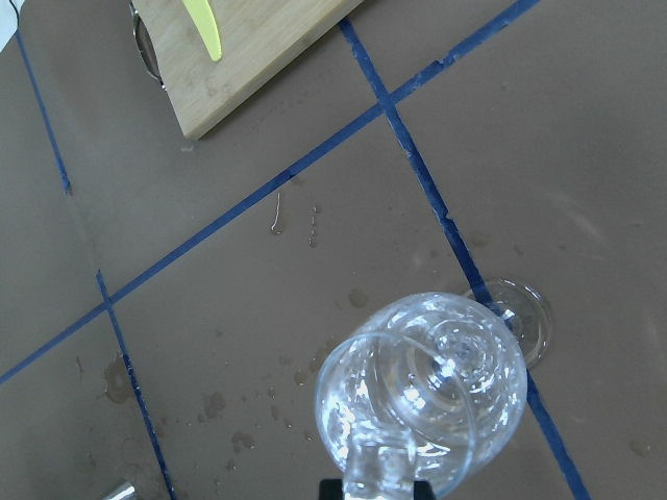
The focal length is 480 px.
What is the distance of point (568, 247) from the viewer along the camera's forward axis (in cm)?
32.1

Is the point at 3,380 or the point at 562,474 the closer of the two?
the point at 562,474

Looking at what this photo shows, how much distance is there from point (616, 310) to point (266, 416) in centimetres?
30.8

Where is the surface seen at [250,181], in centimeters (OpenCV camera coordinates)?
(-7.9, -6.3, 45.4)

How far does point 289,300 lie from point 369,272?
8.5 cm

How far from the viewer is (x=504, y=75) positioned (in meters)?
0.34

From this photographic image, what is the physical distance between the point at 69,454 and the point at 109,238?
11.53 inches

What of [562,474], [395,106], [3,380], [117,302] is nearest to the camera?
[562,474]

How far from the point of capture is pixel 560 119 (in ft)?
1.05

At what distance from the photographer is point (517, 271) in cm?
33.8

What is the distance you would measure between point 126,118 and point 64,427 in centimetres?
40.2

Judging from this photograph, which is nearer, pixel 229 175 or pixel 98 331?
pixel 229 175

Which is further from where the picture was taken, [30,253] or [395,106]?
[30,253]

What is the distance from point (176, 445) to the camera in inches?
20.28

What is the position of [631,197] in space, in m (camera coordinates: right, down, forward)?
(0.186, -0.032, 0.303)

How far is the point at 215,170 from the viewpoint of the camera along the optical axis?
1.557 feet

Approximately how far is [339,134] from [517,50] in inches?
5.83

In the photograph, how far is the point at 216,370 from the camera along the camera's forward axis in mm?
482

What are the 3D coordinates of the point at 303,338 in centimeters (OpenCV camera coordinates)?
(-2.8, 8.0, 42.9)

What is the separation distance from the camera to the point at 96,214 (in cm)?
57.1

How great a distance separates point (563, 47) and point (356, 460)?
29.5cm

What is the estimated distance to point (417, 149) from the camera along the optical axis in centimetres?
37.1

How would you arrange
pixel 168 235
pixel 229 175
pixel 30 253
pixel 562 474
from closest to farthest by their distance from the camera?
pixel 562 474, pixel 229 175, pixel 168 235, pixel 30 253
